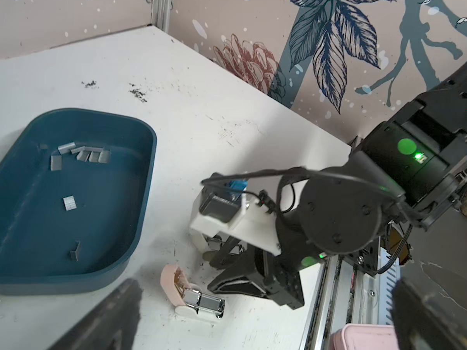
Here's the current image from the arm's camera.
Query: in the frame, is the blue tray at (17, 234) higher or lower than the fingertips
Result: higher
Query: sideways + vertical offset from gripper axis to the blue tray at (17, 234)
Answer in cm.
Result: 29.7 cm left and 14.9 cm down
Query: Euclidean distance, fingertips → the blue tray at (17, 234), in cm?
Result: about 37.7 cm
